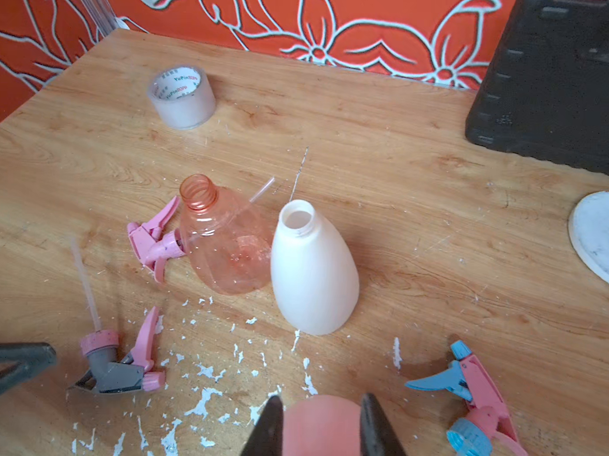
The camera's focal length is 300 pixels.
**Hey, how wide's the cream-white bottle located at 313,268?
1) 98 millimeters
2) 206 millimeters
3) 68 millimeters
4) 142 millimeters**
3

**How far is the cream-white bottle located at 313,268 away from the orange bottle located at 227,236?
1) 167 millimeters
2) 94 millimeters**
2

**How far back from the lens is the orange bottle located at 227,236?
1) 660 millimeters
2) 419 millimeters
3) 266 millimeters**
3

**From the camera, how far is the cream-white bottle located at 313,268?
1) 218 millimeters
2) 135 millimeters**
1

